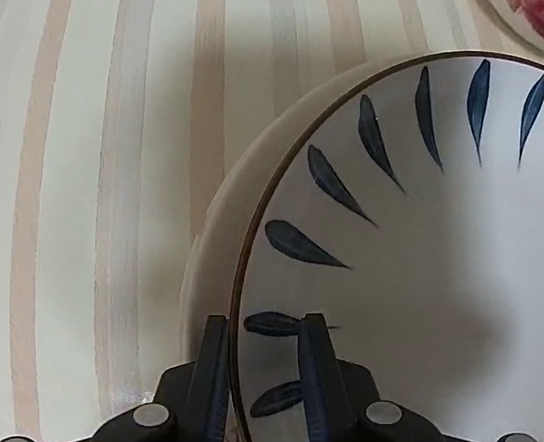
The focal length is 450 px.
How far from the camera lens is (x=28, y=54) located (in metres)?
0.197

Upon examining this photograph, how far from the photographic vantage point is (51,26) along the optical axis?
0.661 ft

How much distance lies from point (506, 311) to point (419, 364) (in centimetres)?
4.2

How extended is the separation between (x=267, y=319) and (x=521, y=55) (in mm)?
210

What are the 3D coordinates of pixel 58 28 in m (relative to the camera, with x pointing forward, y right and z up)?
(0.201, -0.111, 0.100)

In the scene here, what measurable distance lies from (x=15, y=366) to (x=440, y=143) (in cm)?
19.6

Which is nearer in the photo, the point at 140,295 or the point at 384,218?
the point at 384,218

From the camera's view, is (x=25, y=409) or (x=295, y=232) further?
(x=25, y=409)

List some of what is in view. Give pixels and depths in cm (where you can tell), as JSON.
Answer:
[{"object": "white floral plate", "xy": [215, 225]}, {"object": "striped counter", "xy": [38, 77], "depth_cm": 19.5}]

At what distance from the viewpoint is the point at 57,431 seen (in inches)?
6.43

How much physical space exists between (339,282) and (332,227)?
19 mm

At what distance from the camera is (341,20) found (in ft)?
0.697

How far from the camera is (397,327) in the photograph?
0.502 feet

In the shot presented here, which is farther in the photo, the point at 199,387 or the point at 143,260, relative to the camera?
the point at 143,260

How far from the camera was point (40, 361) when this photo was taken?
0.554ft

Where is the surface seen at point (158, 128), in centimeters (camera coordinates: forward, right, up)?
(19.4, -5.0, 4.1)

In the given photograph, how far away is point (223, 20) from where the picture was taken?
208 millimetres

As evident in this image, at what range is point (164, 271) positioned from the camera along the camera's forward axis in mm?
182
